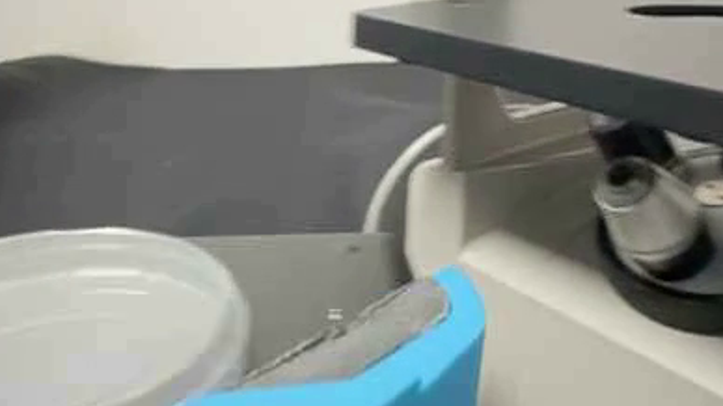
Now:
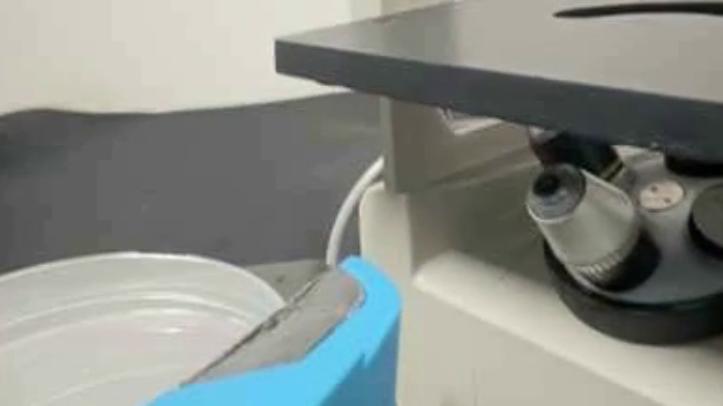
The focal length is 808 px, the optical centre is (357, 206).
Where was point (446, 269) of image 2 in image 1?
[495, 247]
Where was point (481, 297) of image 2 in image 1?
[529, 276]
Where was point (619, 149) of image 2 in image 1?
[675, 143]
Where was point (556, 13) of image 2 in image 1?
[630, 9]
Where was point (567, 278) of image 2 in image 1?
[618, 264]
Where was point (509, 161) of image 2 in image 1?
[563, 147]
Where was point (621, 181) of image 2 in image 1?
[681, 176]
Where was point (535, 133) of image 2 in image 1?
[599, 123]
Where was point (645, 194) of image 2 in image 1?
[701, 190]
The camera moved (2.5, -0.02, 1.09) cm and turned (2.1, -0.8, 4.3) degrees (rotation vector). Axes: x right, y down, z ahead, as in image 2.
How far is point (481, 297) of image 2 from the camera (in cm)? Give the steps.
In image 1: (529, 276)
Lens distortion: small
Without the rotation = (529, 276) rotated by (-2.1, 0.8, -4.3) degrees = (547, 293)
Parallax in x = 547 − 481 = 66 px
Pixels from centre = 547 − 357 = 190 px
Depth = (focal length × move right − pixels from centre × move ahead) / parallax = (808 × 2.5 − 190 × 1.09) / 66 = (2020 − 207.1) / 66 = 1812.9 / 66 = 27.5 cm
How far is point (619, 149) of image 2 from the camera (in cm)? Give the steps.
In image 1: (675, 143)
Lens distortion: small
Without the rotation = (675, 143) rotated by (-2.1, 0.8, -4.3) degrees = (683, 148)
Parallax in x = 683 − 619 = 64 px
Pixels from centre = 683 − 357 = 326 px
Depth = (focal length × move right − pixels from centre × move ahead) / parallax = (808 × 2.5 − 326 × 1.09) / 64 = (2020 − 355.34) / 64 = 1664.66 / 64 = 26.0 cm
